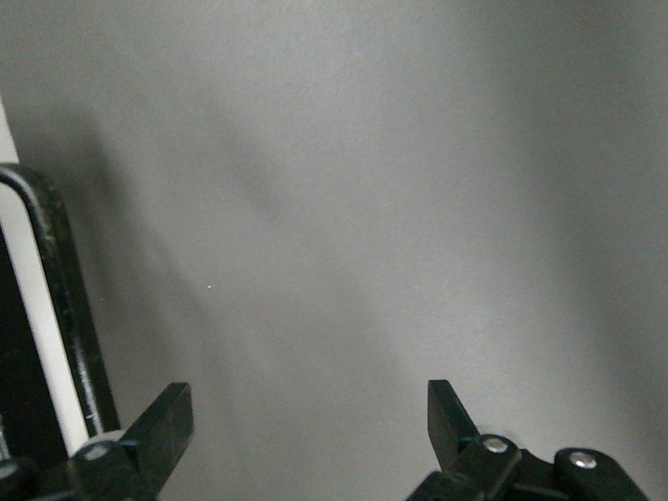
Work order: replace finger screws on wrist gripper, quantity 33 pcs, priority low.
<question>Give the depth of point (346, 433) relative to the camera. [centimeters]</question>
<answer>Maybe 34.1 centimeters.</answer>
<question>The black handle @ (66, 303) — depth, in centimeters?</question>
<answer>It's 15.8 centimeters away.</answer>
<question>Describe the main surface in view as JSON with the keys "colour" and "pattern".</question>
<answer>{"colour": "grey", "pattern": "plain"}</answer>
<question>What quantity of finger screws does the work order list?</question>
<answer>33 pcs</answer>
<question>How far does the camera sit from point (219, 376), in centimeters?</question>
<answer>32.6 centimeters.</answer>
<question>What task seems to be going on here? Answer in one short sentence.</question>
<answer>No clear task can be made out, as the gripper's fingers are open with nothing held between them.</answer>
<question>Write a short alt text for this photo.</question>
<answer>Gripper over a plain grey surface</answer>
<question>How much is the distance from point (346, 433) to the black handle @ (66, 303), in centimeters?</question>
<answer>Close to 25.3 centimeters.</answer>
